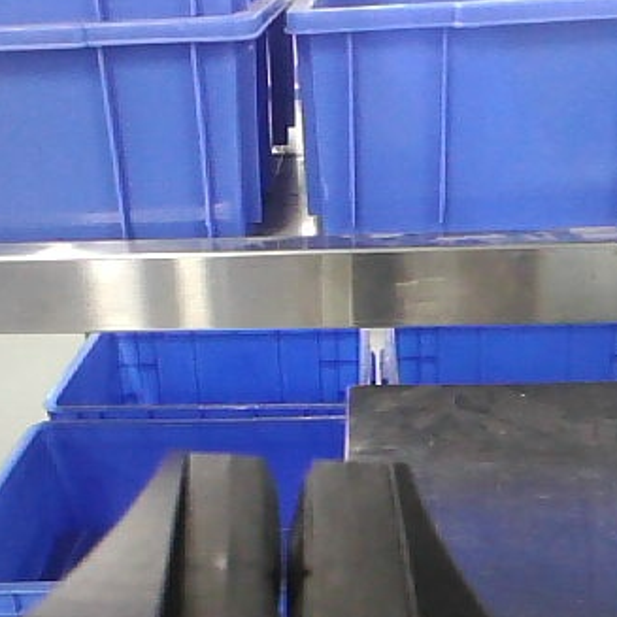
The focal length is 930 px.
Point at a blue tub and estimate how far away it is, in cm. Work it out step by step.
Location: (100, 131)
Endpoints: (31, 27), (52, 237)
Size in pixels = √((52 - 31)² + (237 - 27)²) = 211 px
True size ≈ 15.4 cm
Depth = focal length × true size / size in pixels = 930 × 15.4 / 211 = 67.9 cm
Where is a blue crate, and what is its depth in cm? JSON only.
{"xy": [465, 112], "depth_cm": 66.0}
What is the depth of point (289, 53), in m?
0.860
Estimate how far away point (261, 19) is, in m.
0.660
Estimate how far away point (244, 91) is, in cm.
66.6
